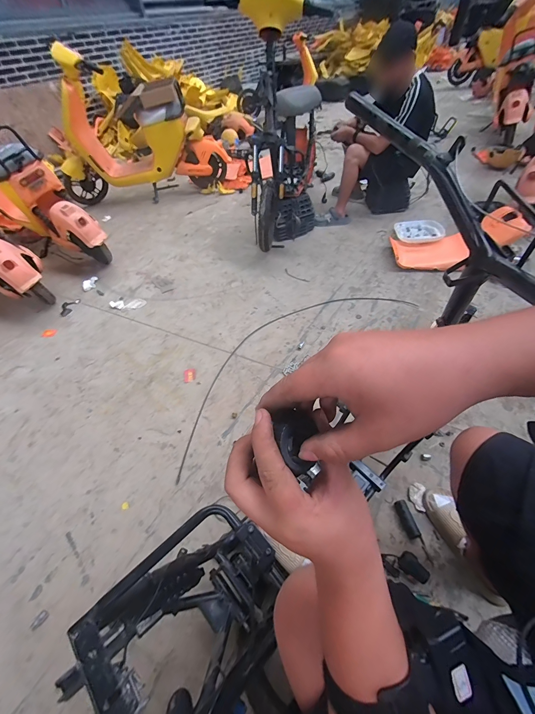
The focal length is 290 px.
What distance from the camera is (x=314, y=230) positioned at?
202.3 cm

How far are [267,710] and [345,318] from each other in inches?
52.13

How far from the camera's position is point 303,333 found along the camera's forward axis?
1.414 metres

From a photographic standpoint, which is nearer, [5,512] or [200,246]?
[5,512]

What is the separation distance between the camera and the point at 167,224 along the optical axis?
226.8 centimetres

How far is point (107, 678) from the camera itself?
0.379 meters

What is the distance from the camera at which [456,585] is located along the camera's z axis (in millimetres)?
758

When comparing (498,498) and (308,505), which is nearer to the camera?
(308,505)

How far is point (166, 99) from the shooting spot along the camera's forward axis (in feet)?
6.951

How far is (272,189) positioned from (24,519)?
1786 mm

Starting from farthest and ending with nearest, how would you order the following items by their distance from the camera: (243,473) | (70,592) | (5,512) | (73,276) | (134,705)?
(73,276), (5,512), (70,592), (134,705), (243,473)

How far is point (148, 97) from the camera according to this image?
6.839ft

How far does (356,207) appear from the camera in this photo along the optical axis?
7.267 feet

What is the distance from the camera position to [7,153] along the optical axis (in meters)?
1.511

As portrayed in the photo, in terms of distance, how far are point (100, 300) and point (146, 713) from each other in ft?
5.707

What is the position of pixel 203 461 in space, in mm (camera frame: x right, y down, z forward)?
(-230, 376, 1049)

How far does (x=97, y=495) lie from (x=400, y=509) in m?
0.995

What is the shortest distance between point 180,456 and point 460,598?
90.4 cm

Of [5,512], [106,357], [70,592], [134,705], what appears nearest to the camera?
[134,705]

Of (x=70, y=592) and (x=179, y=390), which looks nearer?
(x=70, y=592)

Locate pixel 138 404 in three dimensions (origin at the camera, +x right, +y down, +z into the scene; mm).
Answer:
(-538, 197, 1217)

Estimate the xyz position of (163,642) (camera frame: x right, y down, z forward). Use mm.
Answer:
(-260, 713, 729)

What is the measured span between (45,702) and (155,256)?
6.606 ft
